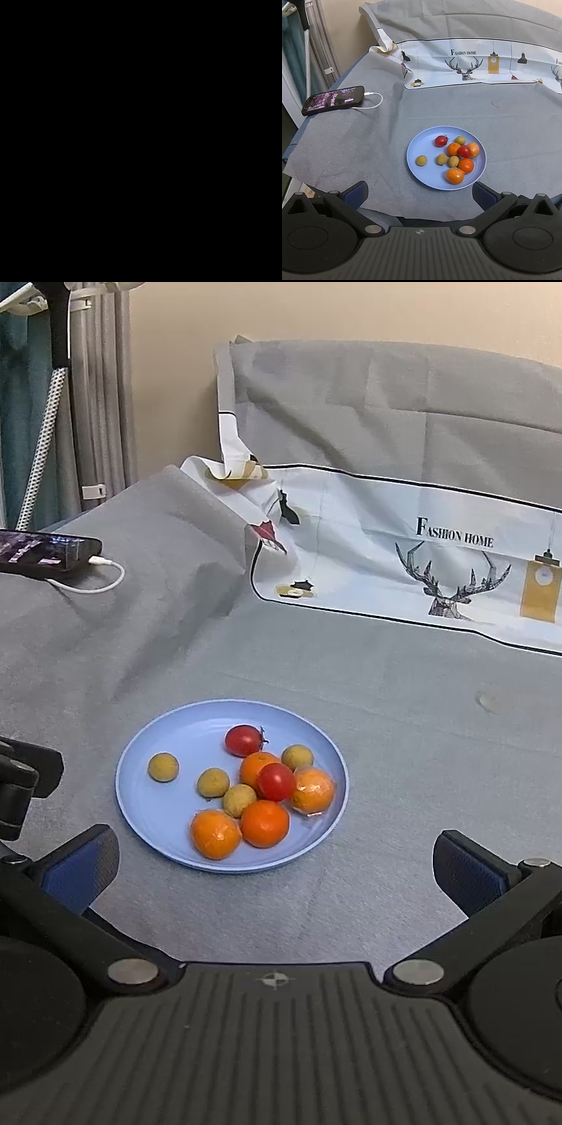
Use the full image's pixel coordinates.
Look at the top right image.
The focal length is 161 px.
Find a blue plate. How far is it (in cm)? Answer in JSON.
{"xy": [417, 172], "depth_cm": 37.2}
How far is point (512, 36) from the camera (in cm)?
54.7
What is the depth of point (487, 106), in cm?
54.1
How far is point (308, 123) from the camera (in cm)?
27.4
